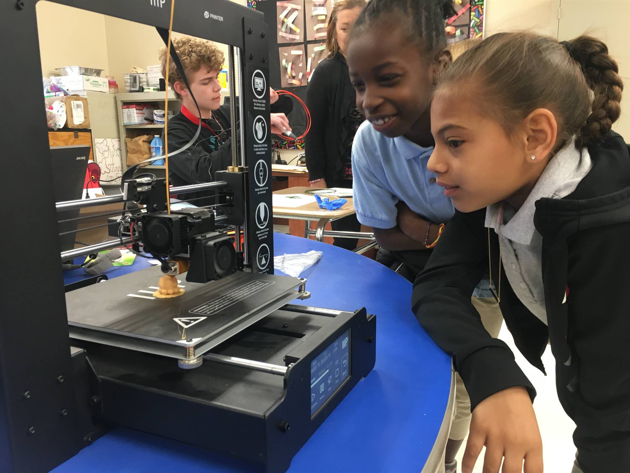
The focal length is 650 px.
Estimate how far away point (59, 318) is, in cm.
109.4
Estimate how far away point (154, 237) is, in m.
1.165
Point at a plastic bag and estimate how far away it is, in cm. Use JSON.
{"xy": [296, 262], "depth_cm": 183.6}
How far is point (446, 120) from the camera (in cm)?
136.4
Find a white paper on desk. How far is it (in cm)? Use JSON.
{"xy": [291, 200], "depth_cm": 293.6}
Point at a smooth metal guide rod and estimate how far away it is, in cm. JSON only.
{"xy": [120, 196], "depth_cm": 120.5}
